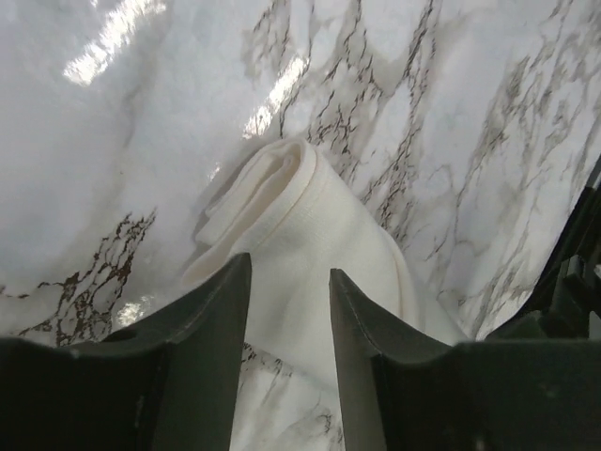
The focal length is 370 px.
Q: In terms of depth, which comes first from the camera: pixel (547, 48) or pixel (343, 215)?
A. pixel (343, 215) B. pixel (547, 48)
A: A. pixel (343, 215)
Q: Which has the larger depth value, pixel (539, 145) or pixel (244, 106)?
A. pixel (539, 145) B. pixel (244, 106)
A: A. pixel (539, 145)
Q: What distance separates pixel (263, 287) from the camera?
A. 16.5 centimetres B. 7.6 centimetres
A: A. 16.5 centimetres
